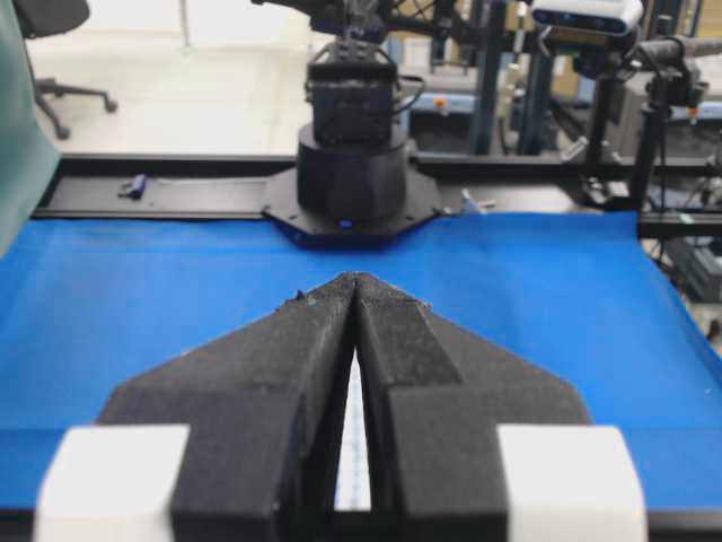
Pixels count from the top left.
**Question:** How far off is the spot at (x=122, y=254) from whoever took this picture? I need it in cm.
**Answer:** 75.9 cm.

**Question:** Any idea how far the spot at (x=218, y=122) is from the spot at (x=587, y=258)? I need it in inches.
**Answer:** 102.6 in.

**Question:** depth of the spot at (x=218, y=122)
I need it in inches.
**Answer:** 124.0 in.

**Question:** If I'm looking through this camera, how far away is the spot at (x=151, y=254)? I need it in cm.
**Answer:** 75.8 cm.

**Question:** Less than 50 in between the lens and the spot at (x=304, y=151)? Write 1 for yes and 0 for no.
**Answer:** 1

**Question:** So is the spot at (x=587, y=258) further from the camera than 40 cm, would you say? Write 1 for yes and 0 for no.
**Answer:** 1

